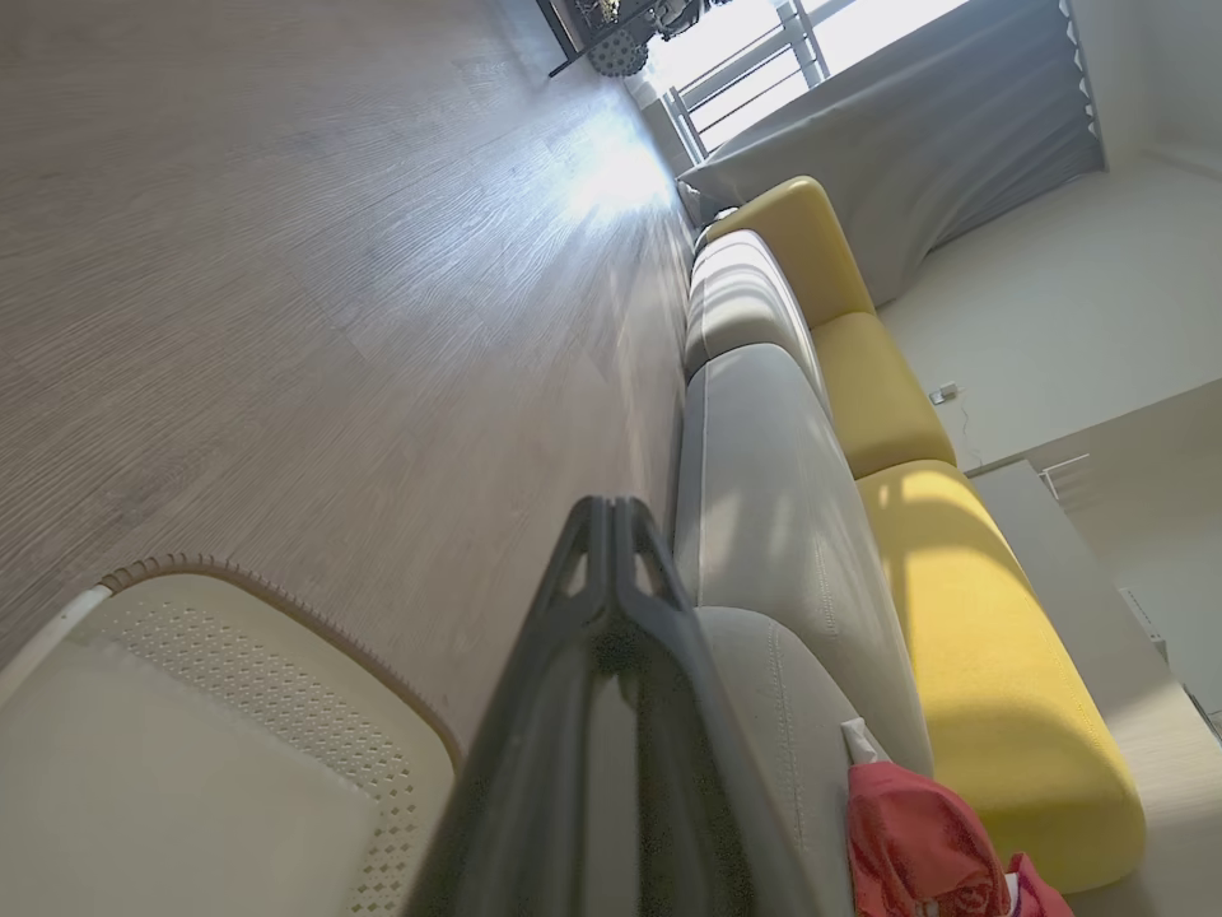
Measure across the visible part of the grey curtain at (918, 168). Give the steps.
Real span ≈ 111.0 cm
Edge pixels: (854, 66), (960, 234)
Span in pixels = √((960 − 854)² + (234 − 66)²) = 199 px
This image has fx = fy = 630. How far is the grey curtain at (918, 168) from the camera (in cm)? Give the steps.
Depth = focal length × real span / span in pixels = 630 × 111.0 / 199 = 351.4 cm
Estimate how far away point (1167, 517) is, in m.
2.005
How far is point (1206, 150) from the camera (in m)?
2.987
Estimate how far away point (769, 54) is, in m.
3.480
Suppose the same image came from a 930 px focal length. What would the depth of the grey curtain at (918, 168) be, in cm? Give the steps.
Depth = focal length × real span / span in pixels = 930 × 111.0 / 199 = 518.7 cm
